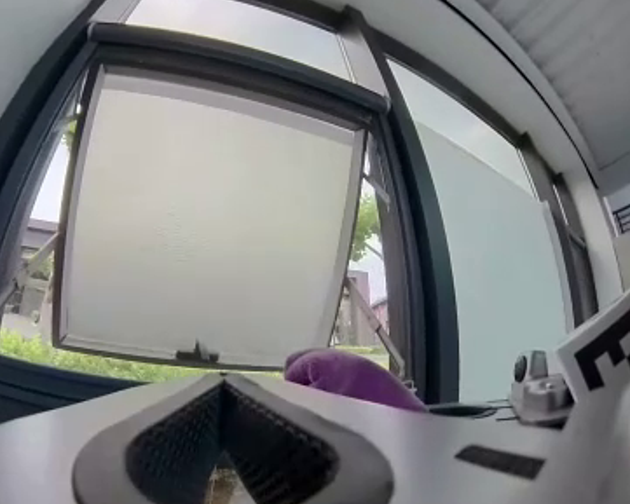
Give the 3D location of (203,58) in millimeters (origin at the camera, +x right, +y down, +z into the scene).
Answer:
(-231, -467, 499)

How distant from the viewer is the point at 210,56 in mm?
502

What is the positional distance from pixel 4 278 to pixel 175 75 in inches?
23.33

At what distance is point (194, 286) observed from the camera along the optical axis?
61.5cm

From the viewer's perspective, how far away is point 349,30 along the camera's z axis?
0.949m

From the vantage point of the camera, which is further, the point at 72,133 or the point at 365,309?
the point at 365,309

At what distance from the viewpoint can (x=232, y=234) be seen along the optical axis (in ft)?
2.143

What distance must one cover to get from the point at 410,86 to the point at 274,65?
84.9 centimetres

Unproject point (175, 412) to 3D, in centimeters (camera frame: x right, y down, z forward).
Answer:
(-3.9, 5.1, 6.6)

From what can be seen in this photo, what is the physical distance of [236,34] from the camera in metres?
0.765

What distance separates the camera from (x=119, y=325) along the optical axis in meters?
0.527

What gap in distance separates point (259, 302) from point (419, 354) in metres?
0.406

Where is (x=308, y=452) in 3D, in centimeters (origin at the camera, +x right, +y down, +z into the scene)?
(0.2, 5.7, 6.6)

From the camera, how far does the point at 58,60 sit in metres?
0.283

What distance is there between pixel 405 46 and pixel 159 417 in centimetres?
168.1

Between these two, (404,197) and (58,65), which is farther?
(404,197)

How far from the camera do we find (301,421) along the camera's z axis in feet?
0.239

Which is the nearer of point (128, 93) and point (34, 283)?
point (34, 283)

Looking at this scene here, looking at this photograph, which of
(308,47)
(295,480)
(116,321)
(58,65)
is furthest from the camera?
(308,47)

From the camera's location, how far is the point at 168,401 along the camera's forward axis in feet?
0.229

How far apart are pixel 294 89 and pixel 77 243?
0.683m

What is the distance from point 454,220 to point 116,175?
3.312 feet

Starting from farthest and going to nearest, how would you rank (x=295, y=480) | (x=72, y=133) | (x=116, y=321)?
(x=116, y=321)
(x=72, y=133)
(x=295, y=480)
